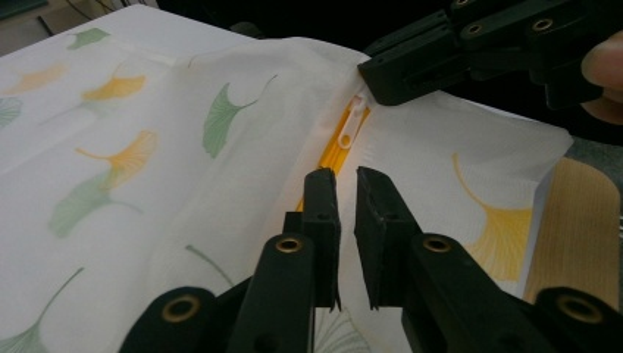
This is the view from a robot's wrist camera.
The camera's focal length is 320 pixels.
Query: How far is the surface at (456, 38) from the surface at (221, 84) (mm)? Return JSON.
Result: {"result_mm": 209}
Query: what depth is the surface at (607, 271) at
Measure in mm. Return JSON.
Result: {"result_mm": 189}
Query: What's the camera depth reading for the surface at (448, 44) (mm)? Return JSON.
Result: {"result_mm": 117}
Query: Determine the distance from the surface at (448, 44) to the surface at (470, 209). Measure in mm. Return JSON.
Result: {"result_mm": 101}
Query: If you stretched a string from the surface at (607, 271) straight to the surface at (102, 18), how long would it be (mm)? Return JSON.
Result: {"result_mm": 526}
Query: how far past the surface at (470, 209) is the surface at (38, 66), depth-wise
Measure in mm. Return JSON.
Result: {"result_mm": 125}
